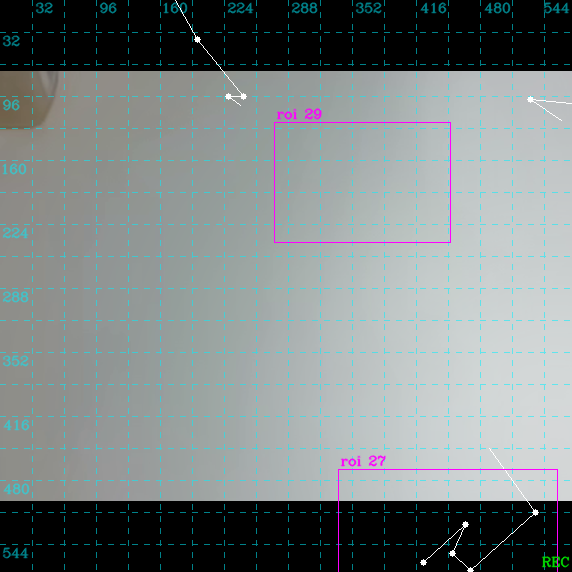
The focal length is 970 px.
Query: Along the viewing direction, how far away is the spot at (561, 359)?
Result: Around 15.8 inches
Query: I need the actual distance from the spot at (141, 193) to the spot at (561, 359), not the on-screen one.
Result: Around 8.0 inches
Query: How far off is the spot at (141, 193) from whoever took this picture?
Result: Around 18.0 inches
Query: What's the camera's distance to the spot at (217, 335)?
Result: Around 15.9 inches
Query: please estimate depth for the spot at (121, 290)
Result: Around 16.5 inches
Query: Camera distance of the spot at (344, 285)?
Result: Around 16.7 inches
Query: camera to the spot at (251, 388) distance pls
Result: Around 15.3 inches
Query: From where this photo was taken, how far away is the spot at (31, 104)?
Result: Around 18.8 inches
